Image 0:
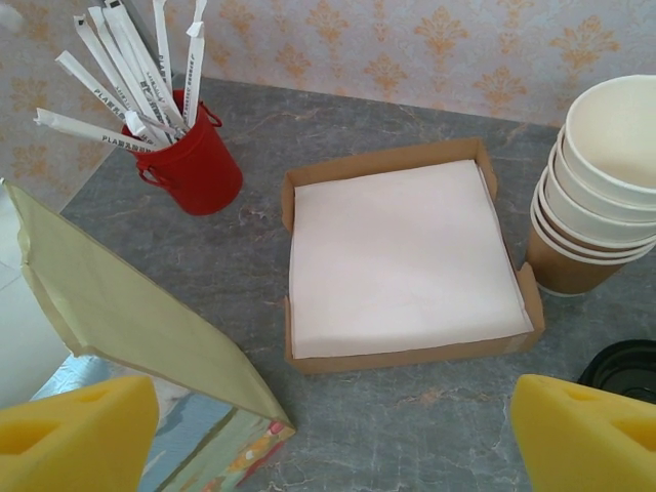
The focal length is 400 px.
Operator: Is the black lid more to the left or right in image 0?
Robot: right
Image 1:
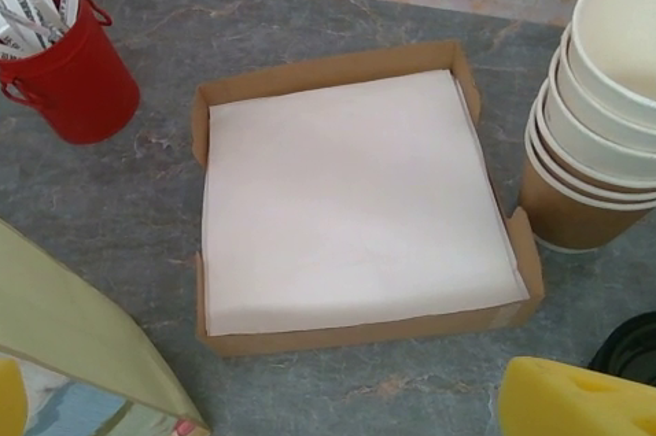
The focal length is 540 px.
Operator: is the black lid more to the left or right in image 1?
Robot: right
